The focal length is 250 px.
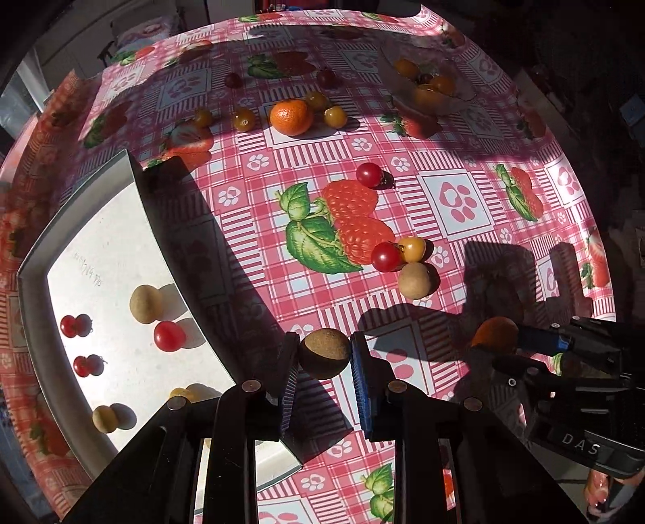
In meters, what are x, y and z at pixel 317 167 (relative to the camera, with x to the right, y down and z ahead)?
(-0.007, -0.094, 0.203)

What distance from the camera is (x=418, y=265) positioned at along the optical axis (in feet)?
0.570

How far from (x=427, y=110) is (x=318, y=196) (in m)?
0.177

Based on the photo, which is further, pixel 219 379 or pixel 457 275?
pixel 457 275

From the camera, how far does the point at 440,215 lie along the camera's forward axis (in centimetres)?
20.6

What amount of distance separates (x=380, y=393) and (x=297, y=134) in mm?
213

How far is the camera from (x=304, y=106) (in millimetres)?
179

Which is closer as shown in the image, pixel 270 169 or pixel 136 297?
pixel 136 297

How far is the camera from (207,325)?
0.166 m

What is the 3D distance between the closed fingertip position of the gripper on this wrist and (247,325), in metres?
0.069

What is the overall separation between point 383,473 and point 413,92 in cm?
36.6

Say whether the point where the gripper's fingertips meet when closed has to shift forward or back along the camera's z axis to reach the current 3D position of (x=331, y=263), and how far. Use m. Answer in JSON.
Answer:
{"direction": "forward", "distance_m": 0.056}

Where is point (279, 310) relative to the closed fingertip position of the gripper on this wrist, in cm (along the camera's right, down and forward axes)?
(-3.2, -0.9, 4.5)

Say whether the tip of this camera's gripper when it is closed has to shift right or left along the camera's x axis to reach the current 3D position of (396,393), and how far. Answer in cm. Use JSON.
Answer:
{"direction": "right", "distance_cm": 2.3}

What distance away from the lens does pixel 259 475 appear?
0.134 metres

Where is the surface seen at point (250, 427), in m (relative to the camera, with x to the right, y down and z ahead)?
(-0.023, 0.047, 0.064)

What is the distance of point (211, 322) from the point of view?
16.7cm

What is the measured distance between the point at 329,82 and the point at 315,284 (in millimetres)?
224

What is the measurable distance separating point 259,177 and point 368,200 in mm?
94

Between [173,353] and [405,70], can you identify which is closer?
[173,353]

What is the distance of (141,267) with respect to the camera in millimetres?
164

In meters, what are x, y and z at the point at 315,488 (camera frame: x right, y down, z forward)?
(-0.008, 0.175, 0.148)

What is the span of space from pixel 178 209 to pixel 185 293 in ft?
0.268

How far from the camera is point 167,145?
0.632 feet

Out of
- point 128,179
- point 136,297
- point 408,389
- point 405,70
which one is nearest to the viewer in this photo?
point 408,389

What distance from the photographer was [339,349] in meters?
0.109

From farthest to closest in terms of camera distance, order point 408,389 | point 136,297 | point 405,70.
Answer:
point 405,70 > point 136,297 > point 408,389
